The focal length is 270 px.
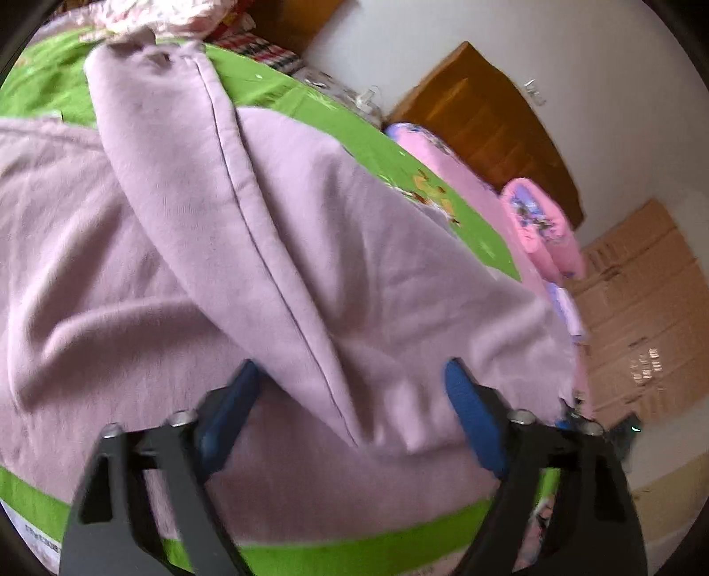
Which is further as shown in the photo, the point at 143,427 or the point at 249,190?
the point at 249,190

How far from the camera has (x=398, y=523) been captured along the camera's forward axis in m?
0.118

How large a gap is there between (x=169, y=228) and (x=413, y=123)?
145.0 cm

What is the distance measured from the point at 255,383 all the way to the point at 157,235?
0.295 feet

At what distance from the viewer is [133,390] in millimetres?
79

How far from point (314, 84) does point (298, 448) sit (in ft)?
4.187

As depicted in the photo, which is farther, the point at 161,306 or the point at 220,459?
the point at 161,306

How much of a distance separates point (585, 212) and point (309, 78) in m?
2.346

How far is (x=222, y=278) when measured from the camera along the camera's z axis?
0.121m

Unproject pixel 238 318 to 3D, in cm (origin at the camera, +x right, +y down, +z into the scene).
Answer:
(-5.3, 1.2, 11.9)

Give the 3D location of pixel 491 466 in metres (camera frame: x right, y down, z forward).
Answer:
(0.042, 0.053, 0.064)

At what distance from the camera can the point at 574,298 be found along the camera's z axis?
2.094 meters

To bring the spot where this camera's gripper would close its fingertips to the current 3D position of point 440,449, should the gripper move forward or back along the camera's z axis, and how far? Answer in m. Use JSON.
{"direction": "forward", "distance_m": 0.030}

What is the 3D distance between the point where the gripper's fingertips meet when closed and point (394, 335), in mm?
51

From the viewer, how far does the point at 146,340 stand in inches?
3.54

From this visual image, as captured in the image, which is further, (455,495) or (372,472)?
(455,495)

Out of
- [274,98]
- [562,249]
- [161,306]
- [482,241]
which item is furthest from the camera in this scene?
[562,249]

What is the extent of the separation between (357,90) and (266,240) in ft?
4.946

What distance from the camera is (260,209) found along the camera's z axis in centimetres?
13.6

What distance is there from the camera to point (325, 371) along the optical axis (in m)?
0.120

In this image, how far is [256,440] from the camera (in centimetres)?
10.6

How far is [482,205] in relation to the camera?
3.487 feet

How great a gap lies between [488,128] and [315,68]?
989mm

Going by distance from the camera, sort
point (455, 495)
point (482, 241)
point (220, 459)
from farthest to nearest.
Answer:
point (482, 241)
point (455, 495)
point (220, 459)

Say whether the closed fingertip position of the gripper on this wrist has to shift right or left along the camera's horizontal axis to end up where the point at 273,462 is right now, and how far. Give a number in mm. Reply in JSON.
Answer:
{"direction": "left", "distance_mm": 36}

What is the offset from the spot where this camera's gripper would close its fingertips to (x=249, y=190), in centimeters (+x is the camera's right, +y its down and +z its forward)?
(-5.8, -9.1, 0.7)

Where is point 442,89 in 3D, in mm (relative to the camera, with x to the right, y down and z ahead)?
(450, -1038, 1072)
